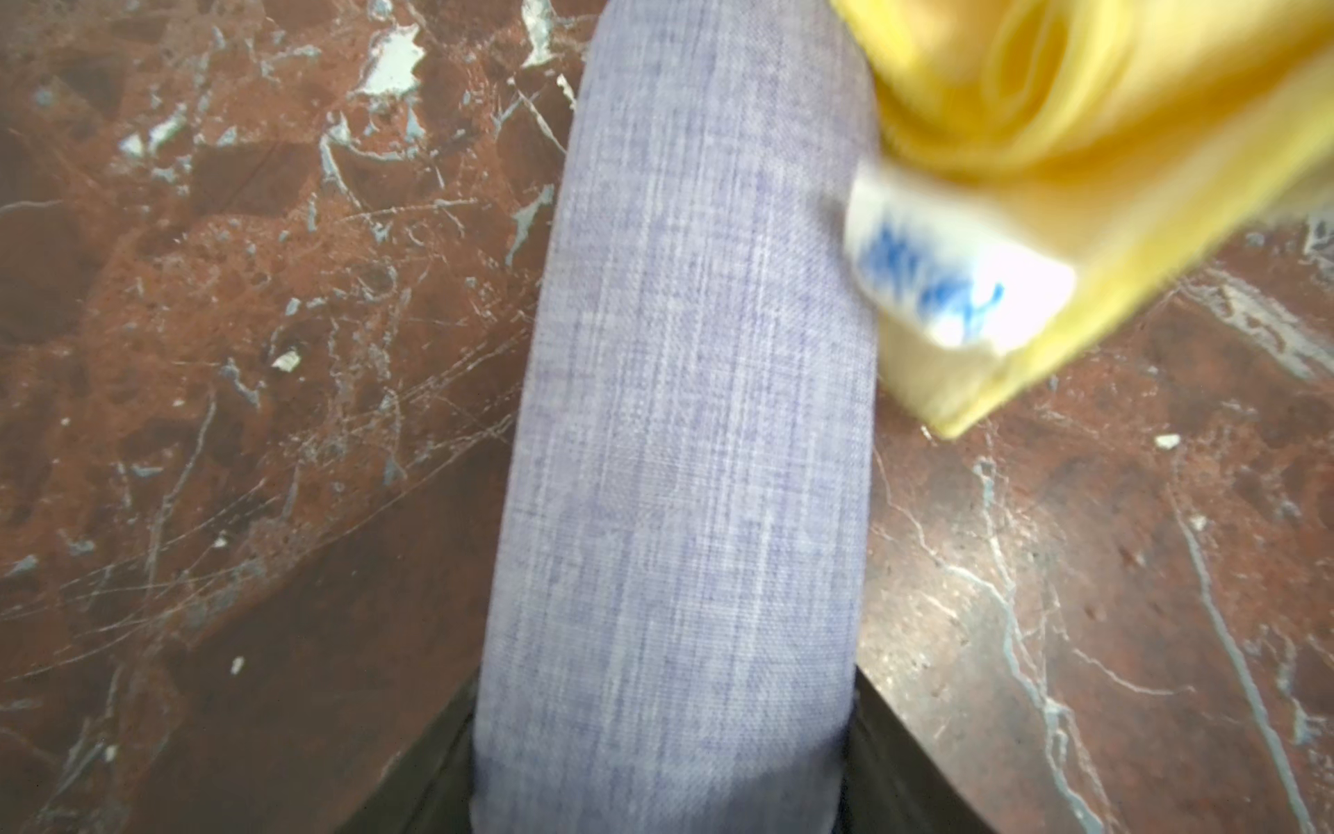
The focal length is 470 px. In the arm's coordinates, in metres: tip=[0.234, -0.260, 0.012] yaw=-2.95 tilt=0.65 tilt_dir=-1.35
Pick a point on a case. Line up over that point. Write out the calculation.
Case: at (686, 433)
Where the gripper would land: (666, 669)
Gap right in the picture ≈ 0.003 m
Gap up in the picture ≈ 0.042 m
Picture right, in the arm's axes = (cos(yaw), sin(yaw)) = (cos(-2.95), sin(-2.95)) = (-0.982, -0.190)
Picture up, in the arm's axes = (-sin(yaw), cos(yaw)) = (0.190, -0.982)
Move = gap right · picture right + gap up · picture up = 0.003 · (-0.982, -0.190) + 0.042 · (0.190, -0.982) = (0.005, -0.042) m
Target = tip + move = (0.234, -0.260) + (0.005, -0.042) = (0.239, -0.302) m
Length of the move = √(0.005² + (-0.042)²) = 0.042 m
Lined up already (within 0.02 m)? 0.042 ≥ 0.02, so no
